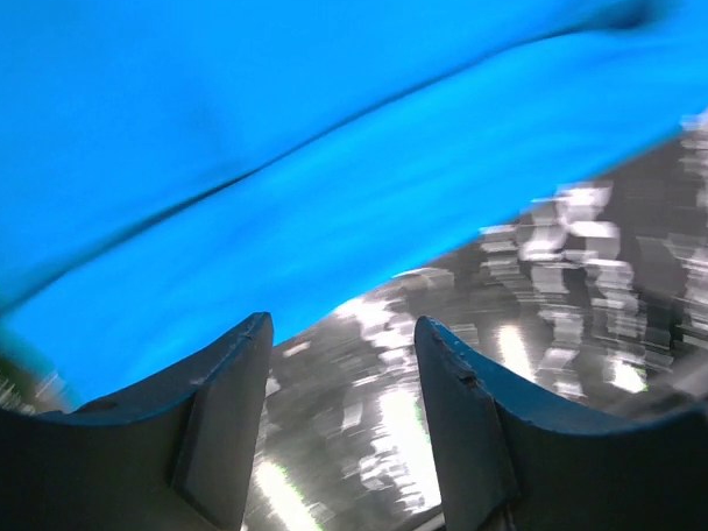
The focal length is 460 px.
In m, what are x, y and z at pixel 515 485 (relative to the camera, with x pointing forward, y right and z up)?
(0.064, 0.023, -0.031)

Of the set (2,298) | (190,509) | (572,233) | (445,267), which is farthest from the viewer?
(572,233)

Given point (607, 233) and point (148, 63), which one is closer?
point (148, 63)

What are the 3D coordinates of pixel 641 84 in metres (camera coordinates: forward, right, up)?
(0.316, 0.200, 0.126)

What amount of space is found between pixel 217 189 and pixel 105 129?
0.06 meters

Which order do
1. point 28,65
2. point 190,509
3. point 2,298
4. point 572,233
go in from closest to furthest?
point 190,509
point 28,65
point 2,298
point 572,233

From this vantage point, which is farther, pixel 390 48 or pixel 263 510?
pixel 263 510

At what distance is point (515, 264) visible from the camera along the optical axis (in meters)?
0.33

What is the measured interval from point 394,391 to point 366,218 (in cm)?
13.5

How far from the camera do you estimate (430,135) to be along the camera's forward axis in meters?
0.28

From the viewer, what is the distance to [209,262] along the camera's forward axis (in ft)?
0.84

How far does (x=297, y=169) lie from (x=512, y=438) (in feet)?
0.70

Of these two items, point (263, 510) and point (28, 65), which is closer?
point (28, 65)

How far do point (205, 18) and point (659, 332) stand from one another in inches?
17.35

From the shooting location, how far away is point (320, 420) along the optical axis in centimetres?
31.8

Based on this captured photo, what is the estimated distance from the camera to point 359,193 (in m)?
0.27

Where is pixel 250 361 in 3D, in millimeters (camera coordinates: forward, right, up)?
(117, -27, -25)

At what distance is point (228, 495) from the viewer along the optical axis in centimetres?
9.8

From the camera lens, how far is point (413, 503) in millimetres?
375

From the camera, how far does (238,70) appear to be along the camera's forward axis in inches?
9.07

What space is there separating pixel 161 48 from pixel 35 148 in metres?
0.08

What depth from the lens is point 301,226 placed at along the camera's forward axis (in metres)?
0.27

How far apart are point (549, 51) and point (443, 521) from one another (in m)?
0.38
